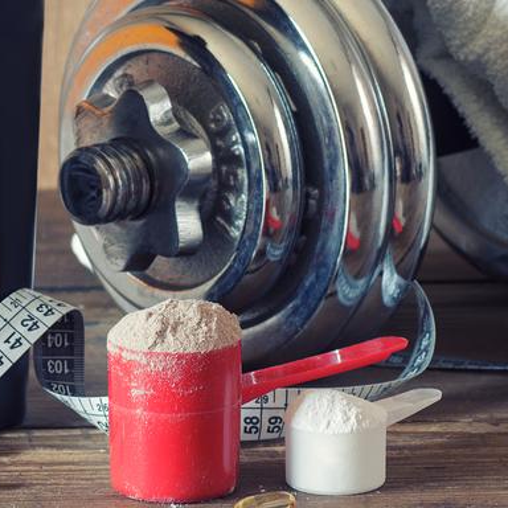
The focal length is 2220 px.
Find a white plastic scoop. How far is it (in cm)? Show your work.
Location: (344, 439)
Endpoints: (287, 471), (435, 389)
Size in pixels = √((435 − 287)² + (471 − 389)²) = 169 px
True size ≈ 6.1 cm
Depth = focal length × true size / size in pixels = 2220 × 6.1 / 169 = 80.1 cm
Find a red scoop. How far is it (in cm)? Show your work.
Location: (319, 367)
Endpoints: (240, 390), (405, 341)
Size in pixels = √((405 − 240)² + (390 − 341)²) = 172 px
True size ≈ 6.5 cm
Depth = focal length × true size / size in pixels = 2220 × 6.5 / 172 = 83.9 cm
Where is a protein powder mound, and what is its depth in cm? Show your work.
Location: (176, 328)
Endpoints: (107, 332), (238, 324)
Size in pixels = √((238 − 107)² + (332 − 324)²) = 131 px
True size ≈ 4.6 cm
Depth = focal length × true size / size in pixels = 2220 × 4.6 / 131 = 78.0 cm
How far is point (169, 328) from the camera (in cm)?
77.8
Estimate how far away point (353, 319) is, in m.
0.908
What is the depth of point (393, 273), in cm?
89.8
